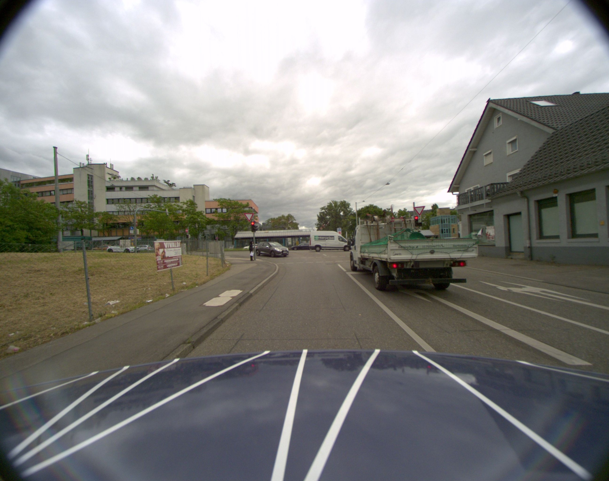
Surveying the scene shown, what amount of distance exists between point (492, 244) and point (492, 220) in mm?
1530

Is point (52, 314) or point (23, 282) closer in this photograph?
point (52, 314)

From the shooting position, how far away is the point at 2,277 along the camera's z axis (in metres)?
6.33

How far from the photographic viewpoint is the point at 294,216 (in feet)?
200

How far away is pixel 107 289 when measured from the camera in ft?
21.6

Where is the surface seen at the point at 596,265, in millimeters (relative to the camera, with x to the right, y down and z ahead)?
(10990, 848, 8083)

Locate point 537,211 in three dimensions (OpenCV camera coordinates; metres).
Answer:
(11.09, -1.52, 10.24)

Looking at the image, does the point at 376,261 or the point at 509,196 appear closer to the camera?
the point at 376,261

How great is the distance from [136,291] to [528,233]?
16762 millimetres

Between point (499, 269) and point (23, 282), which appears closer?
point (23, 282)

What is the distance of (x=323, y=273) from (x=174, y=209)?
2068 inches

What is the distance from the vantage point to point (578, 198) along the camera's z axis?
28.4ft

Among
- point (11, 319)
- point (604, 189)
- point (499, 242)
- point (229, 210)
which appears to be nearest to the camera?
point (11, 319)

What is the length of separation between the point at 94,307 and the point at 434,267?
827 centimetres

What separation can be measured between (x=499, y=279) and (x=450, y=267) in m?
5.41

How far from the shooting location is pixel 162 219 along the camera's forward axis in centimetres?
3594

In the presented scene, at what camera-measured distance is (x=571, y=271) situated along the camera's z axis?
8.58 m

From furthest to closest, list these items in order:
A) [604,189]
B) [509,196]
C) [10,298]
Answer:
[509,196] > [604,189] > [10,298]

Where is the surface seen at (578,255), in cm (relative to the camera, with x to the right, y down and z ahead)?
(1100, 49, 863)

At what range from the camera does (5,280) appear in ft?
20.2

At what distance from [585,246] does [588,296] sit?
4.55 m

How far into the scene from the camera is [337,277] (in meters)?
10.0

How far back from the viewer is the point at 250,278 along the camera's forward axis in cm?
931
